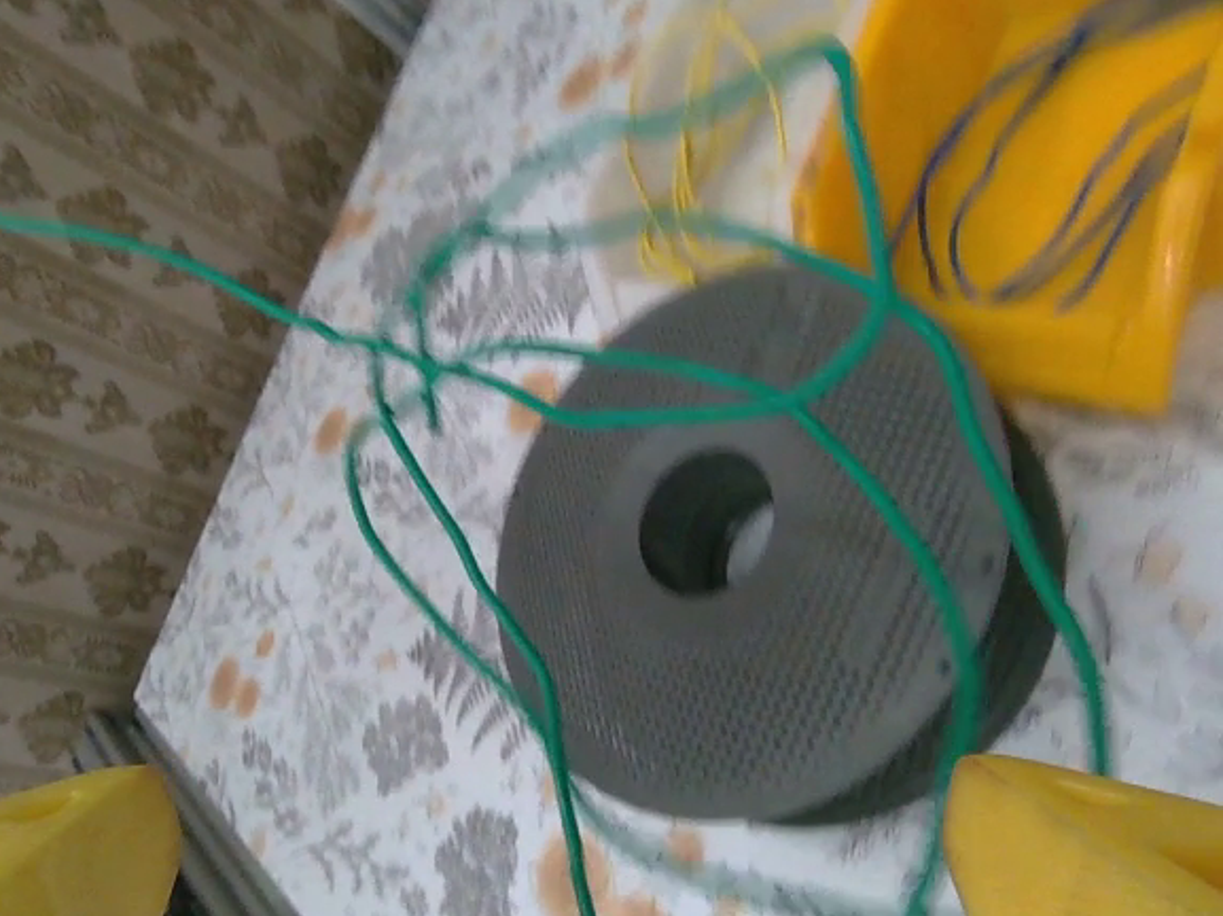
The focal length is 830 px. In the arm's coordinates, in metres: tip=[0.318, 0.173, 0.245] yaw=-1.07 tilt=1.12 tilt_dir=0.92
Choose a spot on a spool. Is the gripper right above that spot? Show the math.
Spool: at (798, 658)
Going straight down, the gripper lands at: (1050, 890)
Error right in the picture: about -0.036 m
Error up in the picture: about 0.063 m
Picture right, in the arm's axes = (cos(yaw), sin(yaw)) = (cos(-1.07), sin(-1.07)) = (0.480, -0.877)
Picture up, in the arm's axes = (-sin(yaw), cos(yaw)) = (0.877, 0.480)
Move = error right * picture right + error up * picture up = -0.036 * (0.480, -0.877) + 0.063 * (0.877, 0.480) = (0.038, 0.062) m
Target = tip + move = (0.318, 0.173) + (0.038, 0.062) = (0.356, 0.235) m
Distance to move = sqrt(0.038^2 + 0.062^2) = 0.073 m
Lined up (within 0.02 m)? 0.073 >= 0.02, so no
